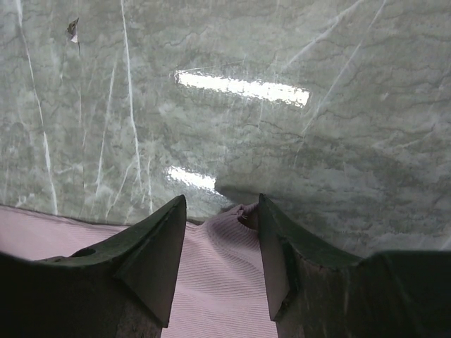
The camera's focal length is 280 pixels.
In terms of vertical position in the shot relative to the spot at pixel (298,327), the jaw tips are further up.
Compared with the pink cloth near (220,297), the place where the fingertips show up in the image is higher.
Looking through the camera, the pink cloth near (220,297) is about 7.0 inches away.
